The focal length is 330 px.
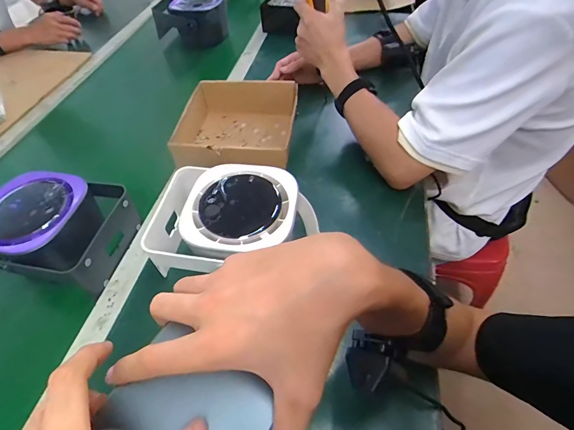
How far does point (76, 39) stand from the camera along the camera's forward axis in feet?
3.114

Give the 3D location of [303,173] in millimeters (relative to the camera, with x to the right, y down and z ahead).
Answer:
(26, -74, 602)

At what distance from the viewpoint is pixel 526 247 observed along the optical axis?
1.498 metres

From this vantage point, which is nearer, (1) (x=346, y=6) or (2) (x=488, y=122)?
(2) (x=488, y=122)

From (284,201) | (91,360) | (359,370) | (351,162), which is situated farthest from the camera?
(351,162)

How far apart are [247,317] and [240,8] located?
1.424m

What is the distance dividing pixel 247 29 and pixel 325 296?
1.434 metres

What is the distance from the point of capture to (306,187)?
57.4cm

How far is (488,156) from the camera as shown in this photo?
58.5cm

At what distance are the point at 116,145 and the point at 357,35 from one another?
839 millimetres

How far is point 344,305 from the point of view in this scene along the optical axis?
18.4 centimetres

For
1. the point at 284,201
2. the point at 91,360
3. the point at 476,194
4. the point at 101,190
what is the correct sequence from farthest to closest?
the point at 476,194, the point at 101,190, the point at 284,201, the point at 91,360

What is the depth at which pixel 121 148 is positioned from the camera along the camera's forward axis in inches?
42.51

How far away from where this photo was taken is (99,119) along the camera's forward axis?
102.2 centimetres

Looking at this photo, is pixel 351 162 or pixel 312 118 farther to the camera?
pixel 312 118

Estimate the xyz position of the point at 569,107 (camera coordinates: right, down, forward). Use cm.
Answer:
(38.1, -14.6, 48.6)

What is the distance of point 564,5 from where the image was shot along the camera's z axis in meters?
0.427

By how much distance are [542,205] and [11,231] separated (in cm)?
164.5

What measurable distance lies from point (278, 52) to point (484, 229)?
64.2 centimetres

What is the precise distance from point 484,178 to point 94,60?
1007mm

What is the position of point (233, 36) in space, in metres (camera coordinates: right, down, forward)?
(-0.227, -0.743, 1.377)

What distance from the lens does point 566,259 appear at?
55.81 inches

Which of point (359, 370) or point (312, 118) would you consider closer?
point (359, 370)
